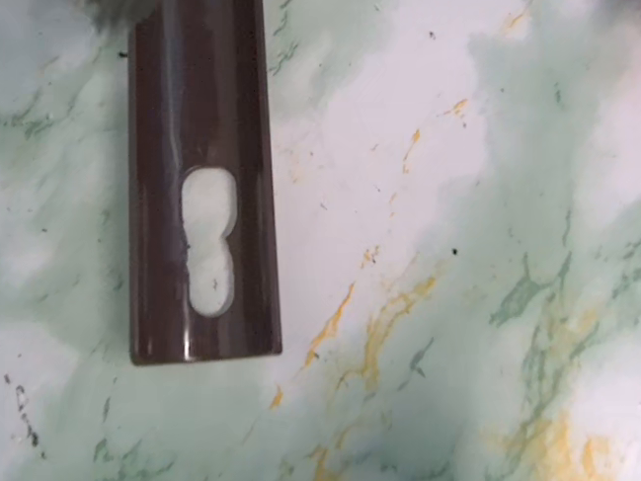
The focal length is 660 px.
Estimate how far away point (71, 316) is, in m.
0.14
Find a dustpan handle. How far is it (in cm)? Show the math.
Location: (201, 211)
Endpoints: (129, 142), (267, 134)
Span in pixels = sqrt((267 - 129)**2 + (142 - 134)**2) = 138 px
Real span ~ 3.1 cm
Distance = focal length * real span / span in pixels = 660 * 3.1 / 138 = 14.8 cm
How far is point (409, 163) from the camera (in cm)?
15.1
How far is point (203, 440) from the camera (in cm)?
13.6
